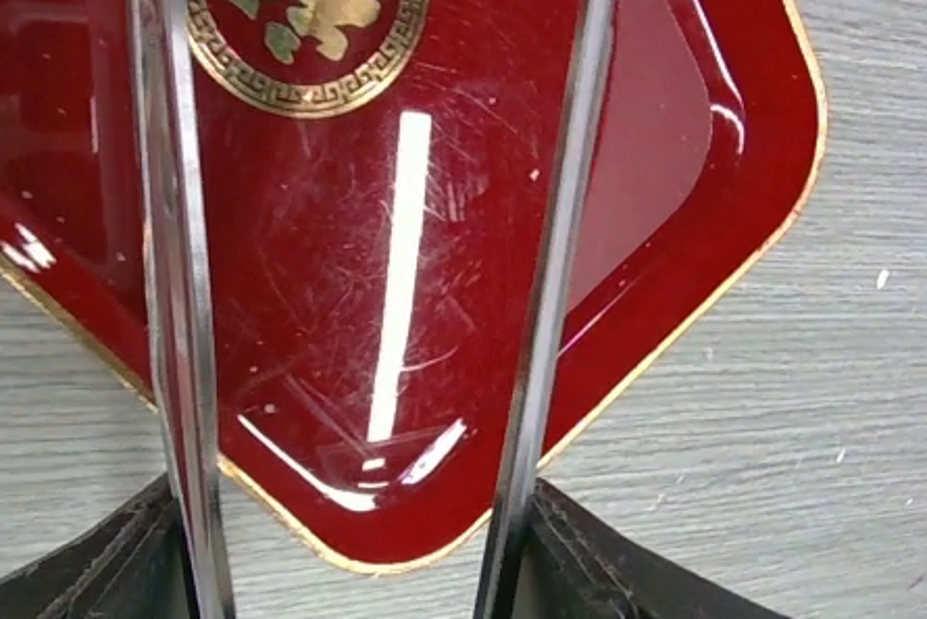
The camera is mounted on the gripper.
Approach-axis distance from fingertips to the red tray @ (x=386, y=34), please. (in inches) 3.6 in.
